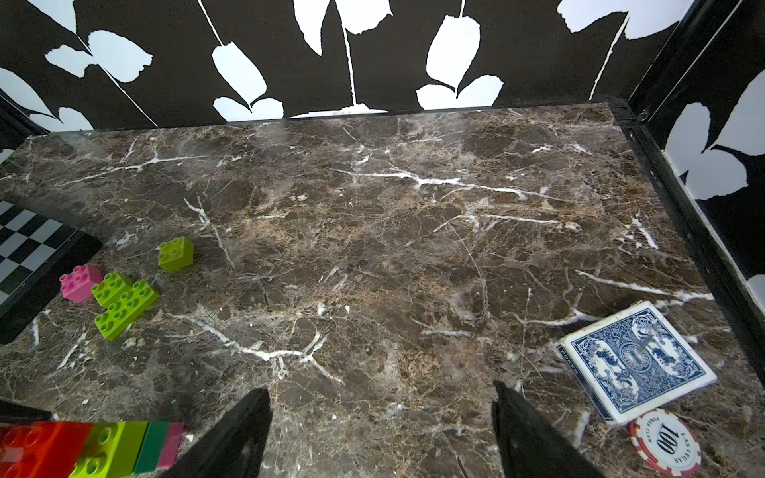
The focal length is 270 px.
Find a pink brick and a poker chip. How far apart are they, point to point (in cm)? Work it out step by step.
Pink brick: pixel (81, 282), depth ≈ 33.2 cm
Poker chip: pixel (664, 445), depth ≈ 20.7 cm
Difference across the image ≈ 60.1 cm
Depth difference = 33.2 - 20.7 = 12.5 cm
Straight-line distance = √(difference across the image² + depth difference²) = √(60.1² + 12.5²) = 61.4 cm
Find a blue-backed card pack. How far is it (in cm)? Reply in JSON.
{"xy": [637, 364], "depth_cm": 22.4}
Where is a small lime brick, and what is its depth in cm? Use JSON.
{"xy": [176, 253], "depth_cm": 33.6}
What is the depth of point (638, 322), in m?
0.24
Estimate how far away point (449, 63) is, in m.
0.43
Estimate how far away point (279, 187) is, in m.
0.40
